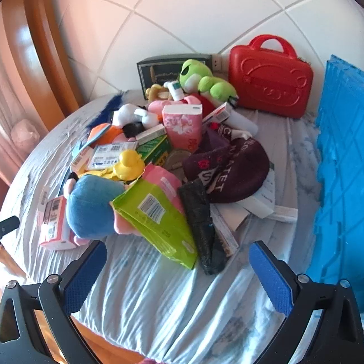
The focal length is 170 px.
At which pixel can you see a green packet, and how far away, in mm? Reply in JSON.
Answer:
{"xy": [158, 219], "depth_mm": 235}

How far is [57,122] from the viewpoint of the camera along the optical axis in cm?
86.2

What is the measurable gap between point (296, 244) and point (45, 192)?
1.762ft

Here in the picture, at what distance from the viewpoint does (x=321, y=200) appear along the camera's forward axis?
0.308 m

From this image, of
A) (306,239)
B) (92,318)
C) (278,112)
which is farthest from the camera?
(278,112)

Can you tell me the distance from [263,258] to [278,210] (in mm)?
246

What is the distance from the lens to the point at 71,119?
70.6cm

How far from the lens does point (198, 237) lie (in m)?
0.251

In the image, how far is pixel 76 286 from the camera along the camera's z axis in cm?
6.2

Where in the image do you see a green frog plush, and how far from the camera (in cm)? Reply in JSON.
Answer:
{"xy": [204, 81], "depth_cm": 43.4}

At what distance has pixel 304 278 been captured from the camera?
0.060m

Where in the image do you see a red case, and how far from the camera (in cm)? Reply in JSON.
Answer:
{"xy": [270, 78], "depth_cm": 42.6}

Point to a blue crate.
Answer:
(360,178)

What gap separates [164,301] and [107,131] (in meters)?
0.402

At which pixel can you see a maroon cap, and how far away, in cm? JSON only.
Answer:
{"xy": [232, 170], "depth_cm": 27.5}

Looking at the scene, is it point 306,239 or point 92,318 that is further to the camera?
point 306,239

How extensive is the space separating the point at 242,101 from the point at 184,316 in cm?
62.0

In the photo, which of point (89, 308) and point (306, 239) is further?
point (306, 239)

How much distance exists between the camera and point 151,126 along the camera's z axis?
403 mm

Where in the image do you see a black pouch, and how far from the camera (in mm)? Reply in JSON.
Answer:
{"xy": [200, 219], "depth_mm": 250}

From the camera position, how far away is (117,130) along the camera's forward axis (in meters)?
0.412

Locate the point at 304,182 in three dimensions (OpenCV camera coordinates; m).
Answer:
(0.304, -0.004, 0.350)

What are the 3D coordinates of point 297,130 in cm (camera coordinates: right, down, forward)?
(38.8, -17.8, 47.0)
